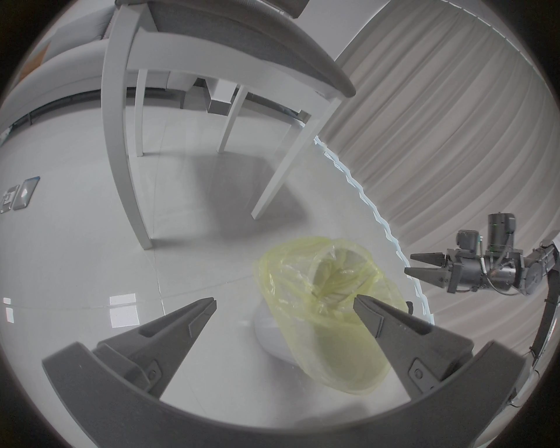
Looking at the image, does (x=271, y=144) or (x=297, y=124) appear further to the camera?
(x=297, y=124)

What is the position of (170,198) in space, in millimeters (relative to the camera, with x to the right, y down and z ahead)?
(-332, -81, 390)

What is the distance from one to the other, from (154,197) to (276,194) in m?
0.460

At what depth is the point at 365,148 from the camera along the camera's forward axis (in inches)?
49.54

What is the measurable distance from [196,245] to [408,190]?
1457 millimetres

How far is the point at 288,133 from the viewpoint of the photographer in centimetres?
126.8

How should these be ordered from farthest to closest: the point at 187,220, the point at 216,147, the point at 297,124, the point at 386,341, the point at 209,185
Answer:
the point at 297,124, the point at 216,147, the point at 209,185, the point at 187,220, the point at 386,341

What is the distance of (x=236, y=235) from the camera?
443 mm

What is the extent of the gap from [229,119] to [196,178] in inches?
10.61

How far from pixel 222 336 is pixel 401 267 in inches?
50.64

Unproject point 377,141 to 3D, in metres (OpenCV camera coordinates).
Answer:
(0.897, -0.779, 1.159)

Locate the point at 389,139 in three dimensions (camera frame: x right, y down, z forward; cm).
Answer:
(93.8, -74.0, 103.0)

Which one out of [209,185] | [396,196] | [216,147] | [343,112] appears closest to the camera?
[209,185]

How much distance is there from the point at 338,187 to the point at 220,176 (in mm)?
871

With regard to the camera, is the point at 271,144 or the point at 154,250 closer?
the point at 154,250

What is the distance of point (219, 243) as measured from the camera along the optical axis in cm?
40.0

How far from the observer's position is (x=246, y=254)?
1.391 ft

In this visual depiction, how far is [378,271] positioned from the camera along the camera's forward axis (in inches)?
10.76

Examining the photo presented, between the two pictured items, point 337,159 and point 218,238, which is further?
point 337,159

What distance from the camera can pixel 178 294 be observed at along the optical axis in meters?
0.279

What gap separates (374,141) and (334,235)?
1156 mm

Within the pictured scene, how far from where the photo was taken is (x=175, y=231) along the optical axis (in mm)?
353

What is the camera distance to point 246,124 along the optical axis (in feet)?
3.115
